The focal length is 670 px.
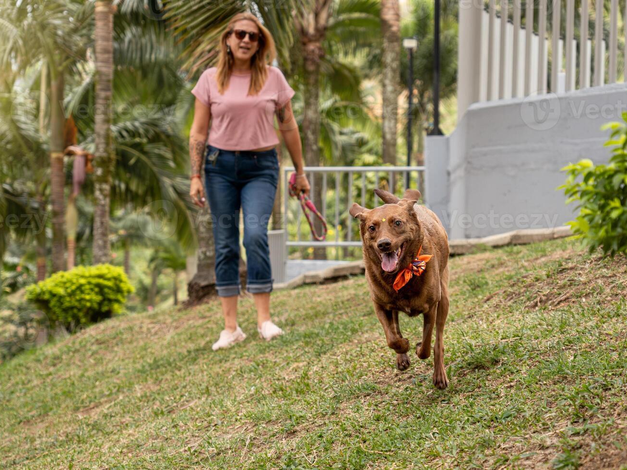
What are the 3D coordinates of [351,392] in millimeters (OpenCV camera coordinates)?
(225, 919, 3940)

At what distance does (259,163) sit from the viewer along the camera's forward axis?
18.4ft

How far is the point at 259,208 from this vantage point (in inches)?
217

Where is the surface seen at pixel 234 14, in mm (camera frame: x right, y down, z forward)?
(-978, -2731, 8336)

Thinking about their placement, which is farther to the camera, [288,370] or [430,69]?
[430,69]

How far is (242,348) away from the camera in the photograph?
5.87m

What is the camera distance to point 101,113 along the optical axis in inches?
538

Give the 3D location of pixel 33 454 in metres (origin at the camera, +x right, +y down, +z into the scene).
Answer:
(-1.97, 1.55, 4.77)

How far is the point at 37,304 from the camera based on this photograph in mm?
11739

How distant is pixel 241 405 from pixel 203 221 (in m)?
6.02

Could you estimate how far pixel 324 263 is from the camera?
35.2ft

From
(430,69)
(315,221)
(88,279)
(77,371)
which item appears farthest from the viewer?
(430,69)

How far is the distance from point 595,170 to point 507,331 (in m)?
2.07

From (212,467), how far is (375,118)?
2294cm

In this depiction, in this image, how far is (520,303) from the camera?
487 cm

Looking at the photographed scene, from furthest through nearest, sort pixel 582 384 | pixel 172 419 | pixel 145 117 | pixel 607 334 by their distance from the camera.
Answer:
pixel 145 117, pixel 172 419, pixel 607 334, pixel 582 384

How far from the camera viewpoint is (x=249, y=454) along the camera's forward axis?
137 inches

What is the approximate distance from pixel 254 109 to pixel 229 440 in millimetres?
2782

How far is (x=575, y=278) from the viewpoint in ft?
15.9

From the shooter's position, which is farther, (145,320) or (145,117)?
(145,117)

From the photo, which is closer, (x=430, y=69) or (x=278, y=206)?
(x=278, y=206)

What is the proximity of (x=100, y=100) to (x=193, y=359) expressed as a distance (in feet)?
30.0

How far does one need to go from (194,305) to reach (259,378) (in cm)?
509
